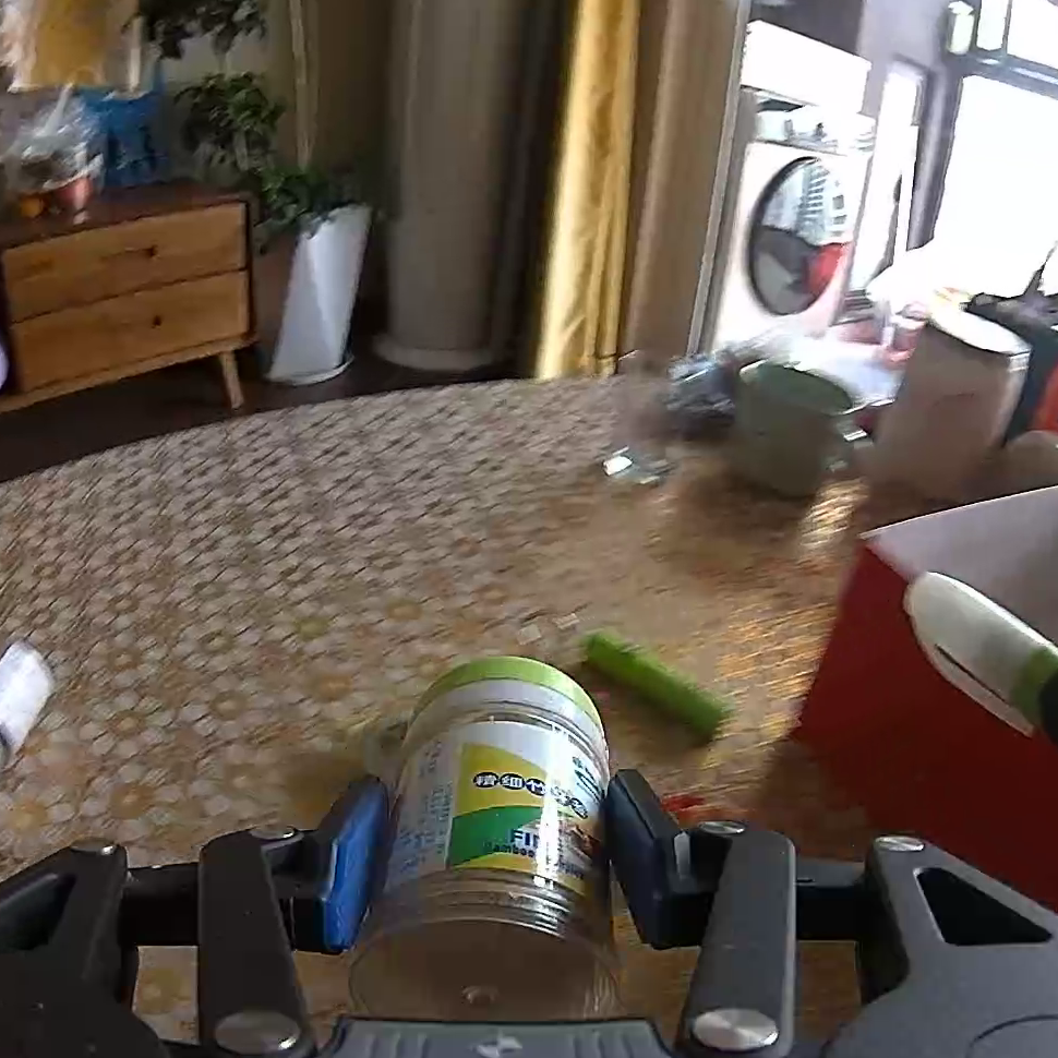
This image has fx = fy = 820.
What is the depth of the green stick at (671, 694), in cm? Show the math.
Physical size ~ 7.8 cm
Opposite edges: (586, 638), (721, 727)
Size in the image = sqrt((721 - 586)**2 + (727 - 638)**2) = 162 px
Depth = focal length * physical size / size in the image = 820 * 7.8 / 162 = 39.5 cm
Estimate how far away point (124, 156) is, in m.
1.450
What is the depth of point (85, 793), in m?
0.304
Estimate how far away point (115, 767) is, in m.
0.318
